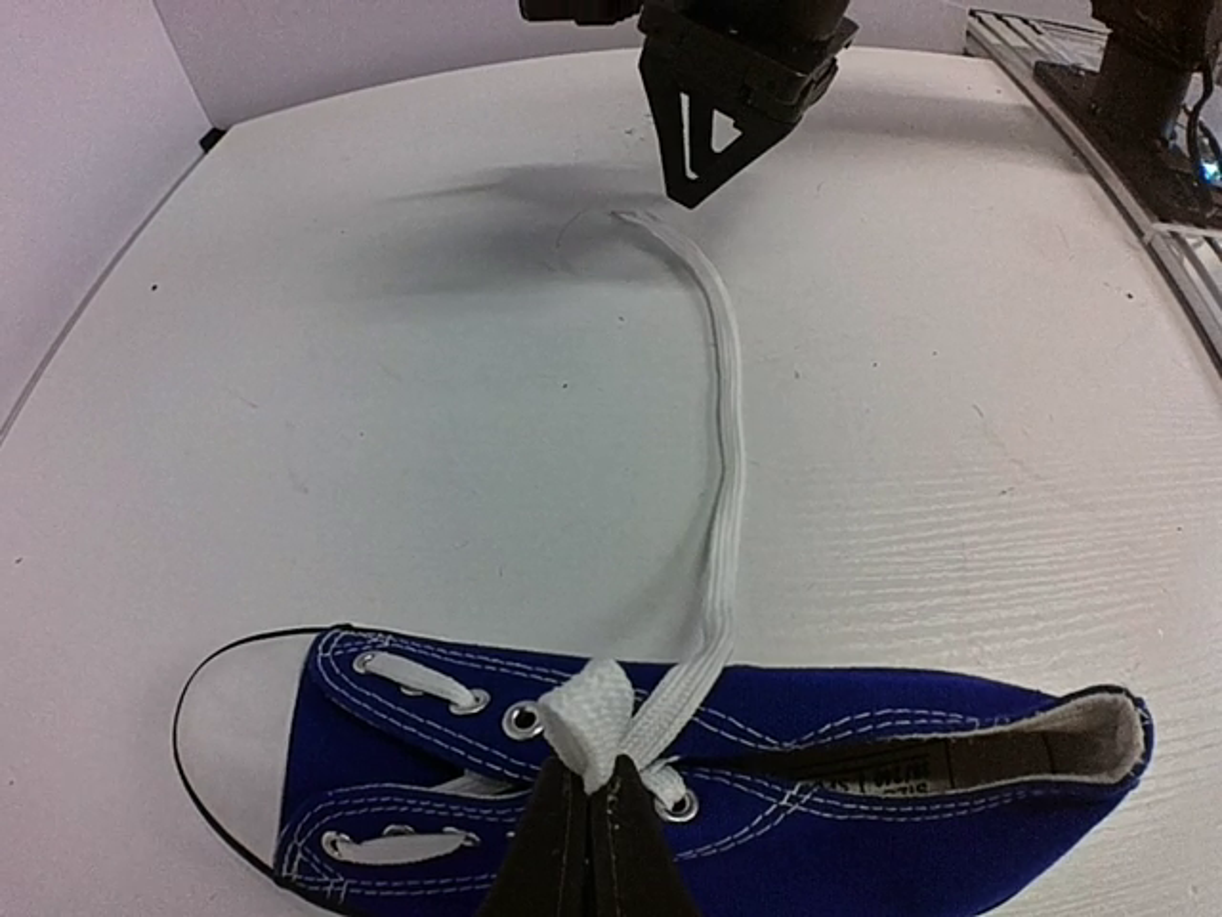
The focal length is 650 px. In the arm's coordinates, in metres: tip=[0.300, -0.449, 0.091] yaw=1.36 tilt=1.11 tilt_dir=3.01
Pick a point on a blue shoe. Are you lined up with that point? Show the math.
Blue shoe: at (860, 755)
Spot straight below the gripper: (644, 821)
Error right in the image ≈ 0.050 m
Error up in the image ≈ 0.006 m
Image right, in the arm's axes = (cos(yaw), sin(yaw)) = (cos(1.36), sin(1.36)) = (0.209, 0.978)
Image up, in the arm's axes = (-sin(yaw), cos(yaw)) = (-0.978, 0.209)
Move = error right × image right + error up × image up = 0.050 × (0.209, 0.978) + 0.006 × (-0.978, 0.209) = (0.005, 0.050) m
New position = tip + move = (0.300, -0.449) + (0.005, 0.050) = (0.305, -0.399) m
Length of the move = √(0.005² + 0.050²) = 0.050 m
Lined up (within 0.02 m)? 0.050 ≥ 0.02, so no
